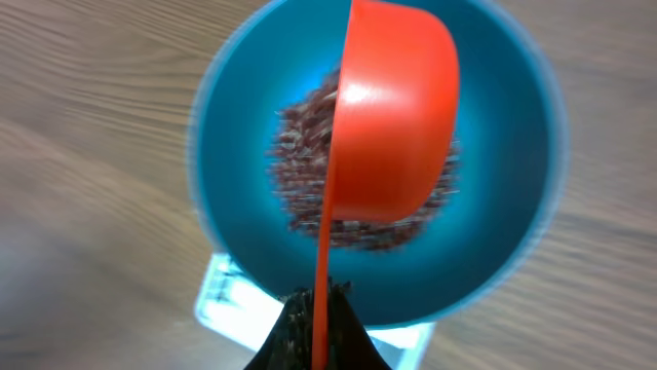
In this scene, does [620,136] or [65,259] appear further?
[65,259]

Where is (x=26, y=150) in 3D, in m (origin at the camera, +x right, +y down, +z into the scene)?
(-0.276, -0.030, 0.304)

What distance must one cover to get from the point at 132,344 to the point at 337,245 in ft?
0.645

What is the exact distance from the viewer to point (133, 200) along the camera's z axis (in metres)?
0.280

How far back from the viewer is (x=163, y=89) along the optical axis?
0.945ft

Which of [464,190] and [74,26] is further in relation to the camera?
[74,26]

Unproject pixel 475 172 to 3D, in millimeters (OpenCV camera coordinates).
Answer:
(86, -6, 190)

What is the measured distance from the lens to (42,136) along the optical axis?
0.994ft

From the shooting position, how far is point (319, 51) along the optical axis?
199 mm

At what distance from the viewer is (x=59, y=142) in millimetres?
299

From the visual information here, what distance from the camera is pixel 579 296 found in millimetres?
217

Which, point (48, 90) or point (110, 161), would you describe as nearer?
point (110, 161)

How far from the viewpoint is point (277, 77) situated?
7.91 inches

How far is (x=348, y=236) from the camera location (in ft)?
0.661

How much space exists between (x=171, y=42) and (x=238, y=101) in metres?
0.158

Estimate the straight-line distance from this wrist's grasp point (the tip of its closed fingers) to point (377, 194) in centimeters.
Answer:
3.6

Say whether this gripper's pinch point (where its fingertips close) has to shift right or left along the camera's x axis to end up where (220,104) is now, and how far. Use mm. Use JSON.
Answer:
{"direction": "left", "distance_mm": 55}

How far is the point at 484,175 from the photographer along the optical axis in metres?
0.185

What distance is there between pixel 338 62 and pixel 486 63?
86mm

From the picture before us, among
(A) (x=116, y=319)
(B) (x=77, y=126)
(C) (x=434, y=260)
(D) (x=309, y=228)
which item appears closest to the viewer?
(C) (x=434, y=260)

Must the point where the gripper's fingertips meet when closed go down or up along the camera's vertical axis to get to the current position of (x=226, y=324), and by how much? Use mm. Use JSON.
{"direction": "down", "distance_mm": 66}

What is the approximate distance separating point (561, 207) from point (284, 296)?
0.196 m

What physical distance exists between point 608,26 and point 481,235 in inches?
7.75

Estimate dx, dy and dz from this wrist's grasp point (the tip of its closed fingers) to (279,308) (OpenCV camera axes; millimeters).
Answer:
(-32, 52, 136)

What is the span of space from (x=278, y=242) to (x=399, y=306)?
0.077 m

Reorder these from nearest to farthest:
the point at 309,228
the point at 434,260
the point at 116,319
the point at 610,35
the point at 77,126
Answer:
the point at 434,260, the point at 309,228, the point at 610,35, the point at 116,319, the point at 77,126

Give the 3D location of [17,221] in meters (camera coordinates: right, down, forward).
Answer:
(-0.277, 0.034, 0.297)
